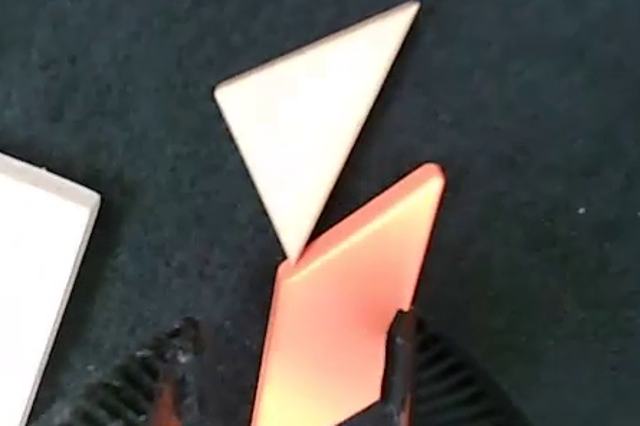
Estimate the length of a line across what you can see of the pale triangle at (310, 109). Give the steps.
Real size ~ 2.4 cm
Endpoints: (239, 75), (358, 132)
Apparent size = sqrt((358 - 239)**2 + (132 - 75)**2) = 132 px
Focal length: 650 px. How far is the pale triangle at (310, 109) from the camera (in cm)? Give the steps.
Distance = focal length * real size / apparent size = 650 * 2.4 / 132 = 11.8 cm
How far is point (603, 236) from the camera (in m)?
0.133
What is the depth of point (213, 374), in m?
0.145
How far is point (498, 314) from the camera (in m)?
0.140
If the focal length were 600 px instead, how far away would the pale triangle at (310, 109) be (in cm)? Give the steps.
Distance = focal length * real size / apparent size = 600 * 2.4 / 132 = 10.9 cm
